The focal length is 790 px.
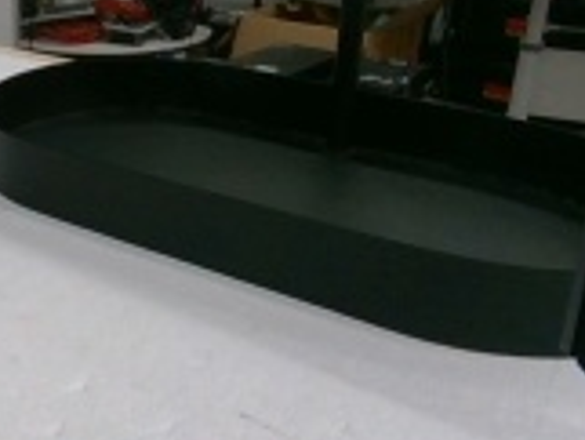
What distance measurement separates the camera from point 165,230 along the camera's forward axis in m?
0.28

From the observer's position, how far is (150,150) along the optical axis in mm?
388

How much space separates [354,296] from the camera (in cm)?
26.2

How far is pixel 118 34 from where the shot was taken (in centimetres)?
298.7

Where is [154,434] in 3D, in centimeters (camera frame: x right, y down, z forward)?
(-3.5, 5.4, 20.0)

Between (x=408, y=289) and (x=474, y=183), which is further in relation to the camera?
(x=474, y=183)

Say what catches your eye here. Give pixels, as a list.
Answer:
- tray (285, 205)

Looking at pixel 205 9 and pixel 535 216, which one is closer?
pixel 535 216

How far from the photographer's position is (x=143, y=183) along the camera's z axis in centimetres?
28.0

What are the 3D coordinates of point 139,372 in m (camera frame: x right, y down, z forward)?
(-0.043, 0.043, 0.222)

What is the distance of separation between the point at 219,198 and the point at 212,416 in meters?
0.08

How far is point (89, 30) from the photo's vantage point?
9.715 ft

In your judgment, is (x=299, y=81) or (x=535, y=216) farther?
(x=299, y=81)

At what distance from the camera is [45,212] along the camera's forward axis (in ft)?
1.01

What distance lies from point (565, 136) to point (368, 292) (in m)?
0.16

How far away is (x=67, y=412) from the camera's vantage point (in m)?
0.20

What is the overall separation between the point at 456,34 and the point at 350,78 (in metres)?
2.59

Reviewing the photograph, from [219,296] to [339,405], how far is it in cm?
6.2
